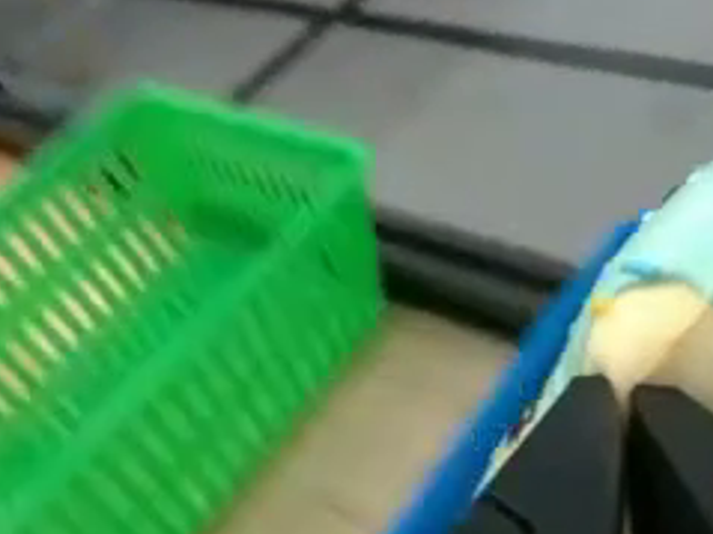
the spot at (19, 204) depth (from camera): 30.8 centimetres
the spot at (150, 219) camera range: 33.7 centimetres
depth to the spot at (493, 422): 18.1 centimetres
